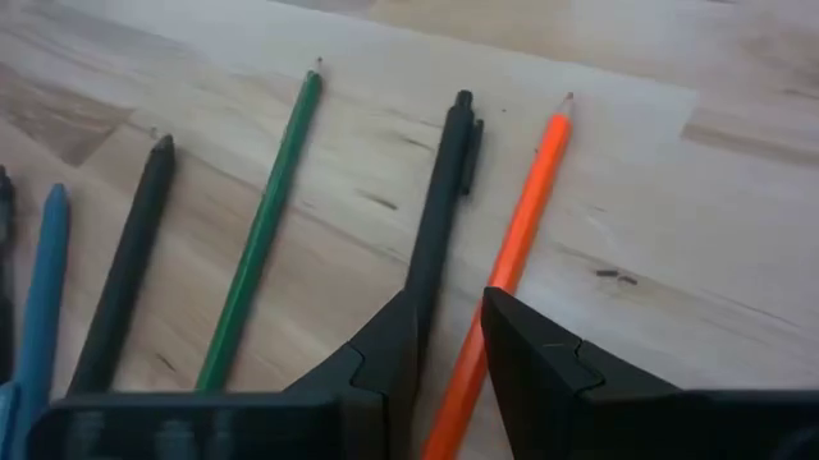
> How far is the black pen near (x=442, y=206) in front of your fingers, counting only the gripper's forward direction (centimeters)?
roughly 3.2 cm
> What's the lateral misalignment of the green pencil near (x=262, y=230) relative to the jaws (centimeters)?
left: 6.4 cm
